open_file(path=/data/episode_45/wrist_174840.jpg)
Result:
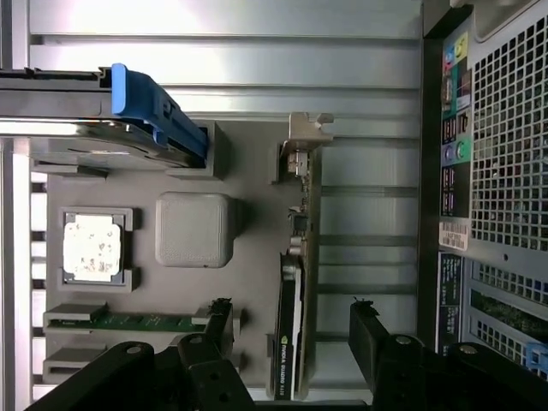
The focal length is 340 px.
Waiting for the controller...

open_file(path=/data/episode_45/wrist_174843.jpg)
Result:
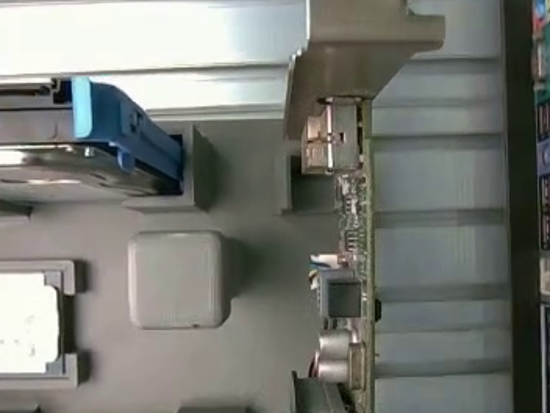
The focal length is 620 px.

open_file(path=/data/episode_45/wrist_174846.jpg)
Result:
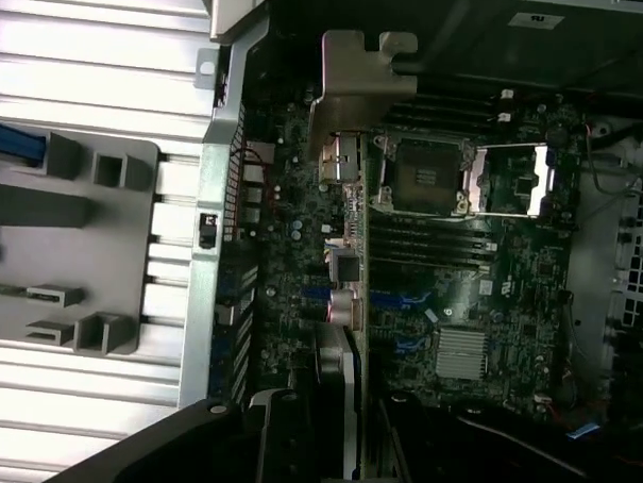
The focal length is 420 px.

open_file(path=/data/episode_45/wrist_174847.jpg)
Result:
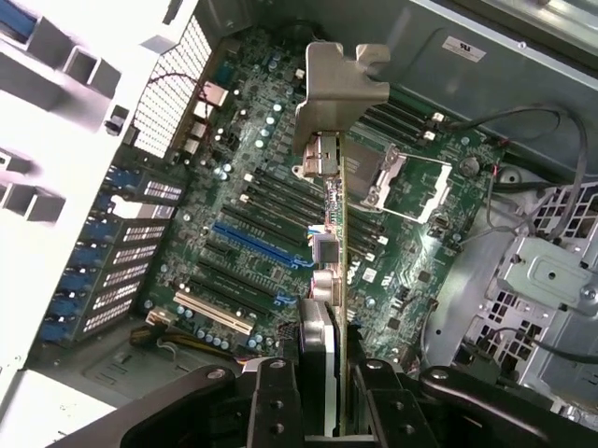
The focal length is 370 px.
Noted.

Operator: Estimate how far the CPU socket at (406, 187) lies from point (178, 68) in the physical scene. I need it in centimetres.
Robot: 24.3 centimeters.
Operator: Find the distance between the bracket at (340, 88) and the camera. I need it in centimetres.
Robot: 10.8 centimeters.
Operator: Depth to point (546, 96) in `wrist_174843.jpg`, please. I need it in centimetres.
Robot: 29.2 centimeters.
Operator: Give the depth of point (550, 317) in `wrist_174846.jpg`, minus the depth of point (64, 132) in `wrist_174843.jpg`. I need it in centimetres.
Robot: 21.7 centimeters.
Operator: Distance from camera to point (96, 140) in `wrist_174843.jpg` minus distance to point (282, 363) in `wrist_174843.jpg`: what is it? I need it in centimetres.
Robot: -14.9 centimeters.
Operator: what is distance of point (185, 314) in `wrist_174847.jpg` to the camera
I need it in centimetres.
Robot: 37.8 centimeters.
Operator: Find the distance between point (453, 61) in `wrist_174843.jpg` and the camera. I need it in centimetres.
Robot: 32.4 centimeters.
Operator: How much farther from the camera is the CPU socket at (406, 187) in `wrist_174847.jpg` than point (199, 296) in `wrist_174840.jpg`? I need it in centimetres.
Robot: 11.4 centimeters.
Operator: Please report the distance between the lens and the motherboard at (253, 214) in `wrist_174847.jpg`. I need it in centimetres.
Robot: 38.2 centimeters.
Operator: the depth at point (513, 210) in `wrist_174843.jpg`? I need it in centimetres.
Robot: 30.3 centimeters.
